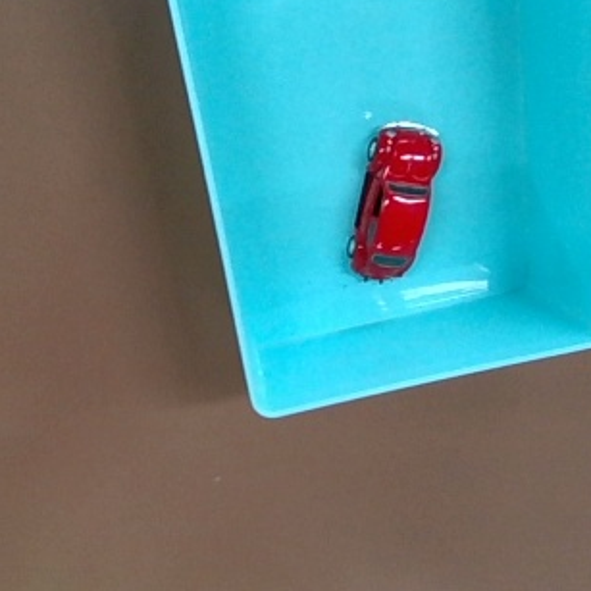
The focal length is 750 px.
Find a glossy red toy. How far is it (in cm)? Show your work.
Location: (405, 149)
Edge pixels: (378, 280), (410, 124)
Span in pixels = √((410 − 378)² + (280 − 124)²) = 159 px
Physical span ≈ 10.9 cm
Distance from the camera = focal length × physical span / span in pixels = 750 × 10.9 / 159 = 51.4 cm
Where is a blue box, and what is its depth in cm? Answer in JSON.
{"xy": [328, 27], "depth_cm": 49.2}
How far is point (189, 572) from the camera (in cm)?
66.0
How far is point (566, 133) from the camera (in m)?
0.479
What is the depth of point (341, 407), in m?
0.603
